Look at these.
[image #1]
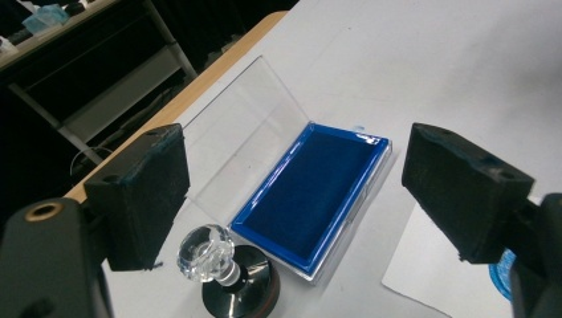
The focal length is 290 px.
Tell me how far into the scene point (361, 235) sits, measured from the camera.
0.215 m.
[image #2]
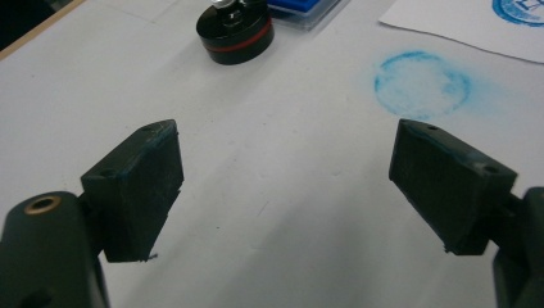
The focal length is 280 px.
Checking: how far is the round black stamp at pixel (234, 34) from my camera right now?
0.180 m.
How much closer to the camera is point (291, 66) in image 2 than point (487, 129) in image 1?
0.060 m.
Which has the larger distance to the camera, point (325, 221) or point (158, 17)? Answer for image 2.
Point (158, 17).
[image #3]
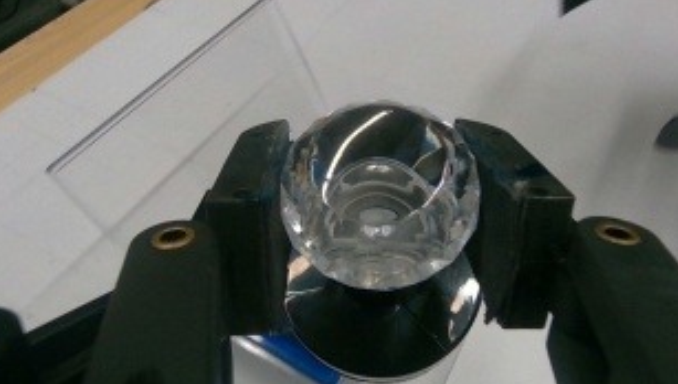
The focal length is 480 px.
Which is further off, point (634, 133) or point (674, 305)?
Point (634, 133).
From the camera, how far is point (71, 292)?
0.248 m.
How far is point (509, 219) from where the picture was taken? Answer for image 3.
0.083 m.
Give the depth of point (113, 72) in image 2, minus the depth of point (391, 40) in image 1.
-0.145 m.
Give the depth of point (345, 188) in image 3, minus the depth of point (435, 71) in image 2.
-0.057 m.
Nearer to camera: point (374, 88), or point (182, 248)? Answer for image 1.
Point (182, 248).
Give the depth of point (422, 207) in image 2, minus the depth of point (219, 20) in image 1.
-2.105 m.
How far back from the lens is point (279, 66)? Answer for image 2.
0.184 m.
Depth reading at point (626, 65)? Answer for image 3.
0.337 m.
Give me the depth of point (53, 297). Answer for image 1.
0.045 m.
